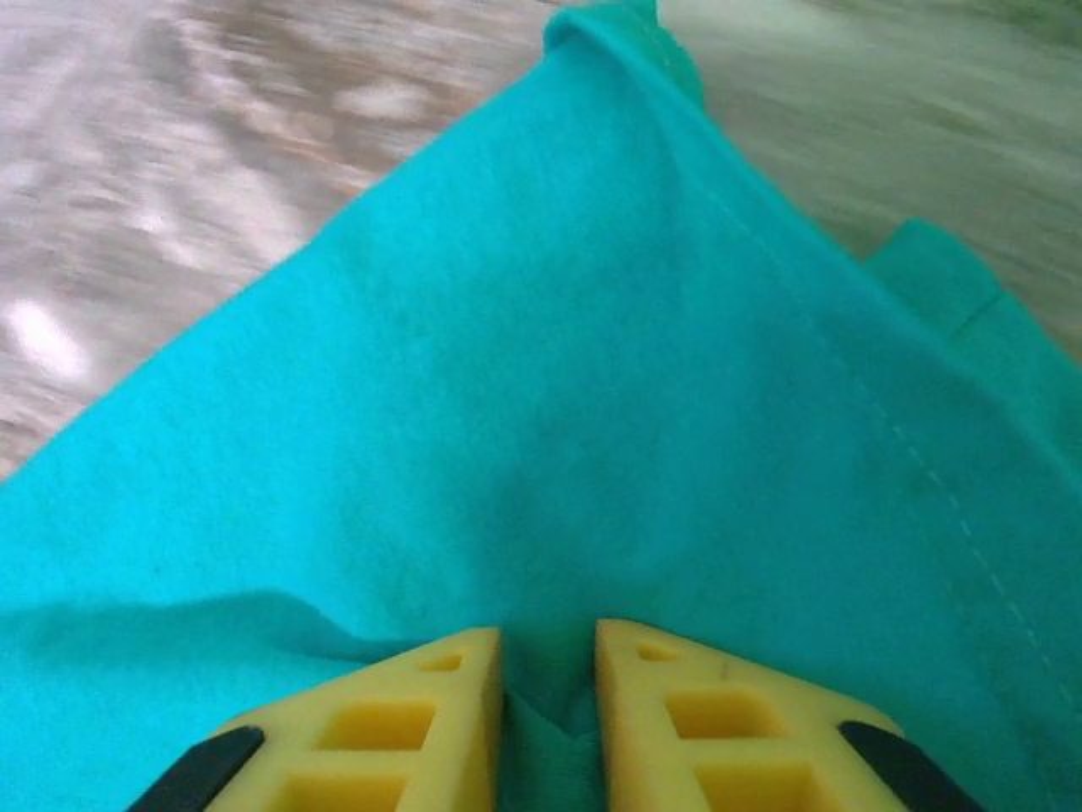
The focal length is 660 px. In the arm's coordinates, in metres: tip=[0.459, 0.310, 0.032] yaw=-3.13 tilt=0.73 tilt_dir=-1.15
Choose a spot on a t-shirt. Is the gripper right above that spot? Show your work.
T-shirt: at (557, 373)
Where the gripper would land: (561, 651)
Gap right in the image ≈ 0.000 m
Gap up in the image ≈ 0.043 m
Image right, in the arm's axes = (cos(yaw), sin(yaw)) = (cos(-3.13), sin(-3.13)) = (-1.000, -0.012)
Image up, in the arm's axes = (-sin(yaw), cos(yaw)) = (0.012, -1.000)
Move = gap right * image right + gap up * image up = 0.000 * (-1.000, -0.012) + 0.043 * (0.012, -1.000) = (0.001, -0.043) m
New position = tip + move = (0.459, 0.310) + (0.001, -0.043) = (0.460, 0.267) m
Length of the move = sqrt(0.001^2 + (-0.043)^2) = 0.043 m
Lined up (within 0.02 m)? 0.043 >= 0.02, so no
